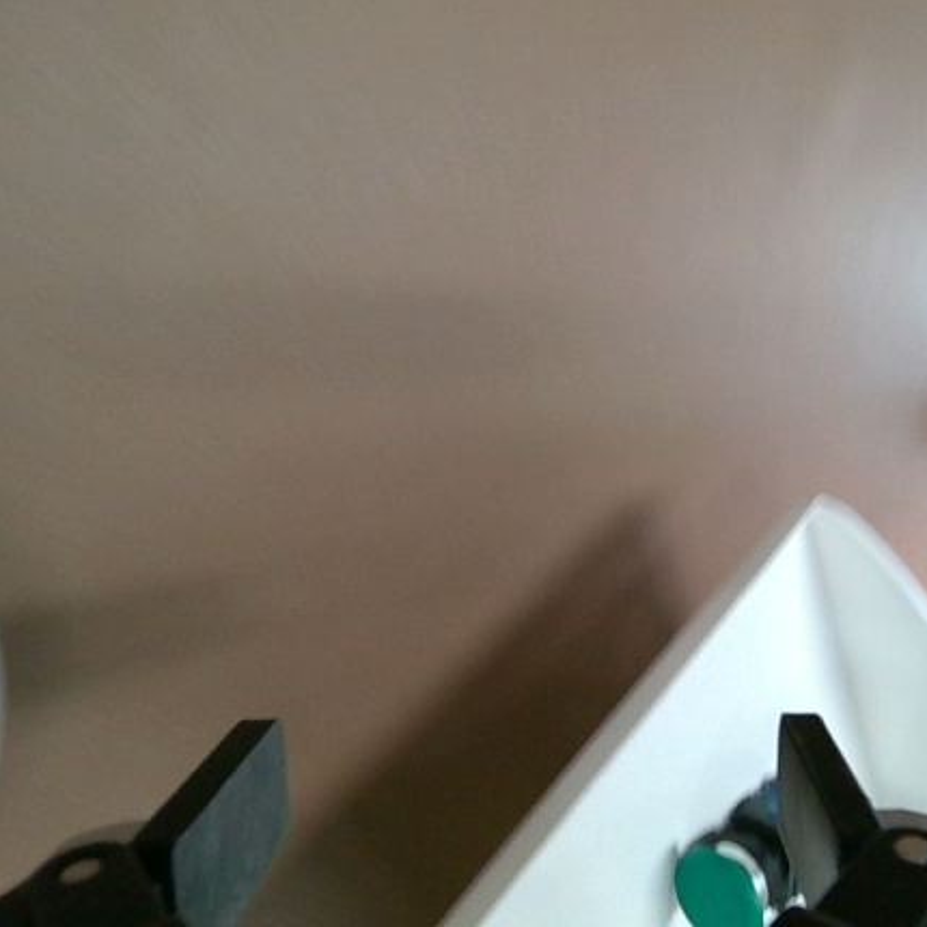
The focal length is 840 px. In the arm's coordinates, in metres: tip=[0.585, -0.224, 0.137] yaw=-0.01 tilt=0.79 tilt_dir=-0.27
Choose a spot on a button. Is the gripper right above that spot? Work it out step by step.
Button: pixel (723, 882)
Spot straight below the gripper: (244, 539)
Gap right in the picture ≈ 0.130 m
Gap up in the picture ≈ -0.162 m
Picture right, in the arm's axes = (cos(yaw), sin(yaw)) = (cos(-0.01), sin(-0.01)) = (1.000, -0.010)
Picture up, in the arm's axes = (-sin(yaw), cos(yaw)) = (0.010, 1.000)
Move = gap right × picture right + gap up × picture up = 0.130 × (1.000, -0.010) + (-0.162) × (0.010, 1.000) = (0.128, -0.163) m
Goal = tip + move = (0.585, -0.224) + (0.128, -0.163) = (0.713, -0.387) m
Distance to move = √(0.128² + (-0.163)²) = 0.207 m
Lined up (within 0.02 m)? 0.207 ≥ 0.02, so no
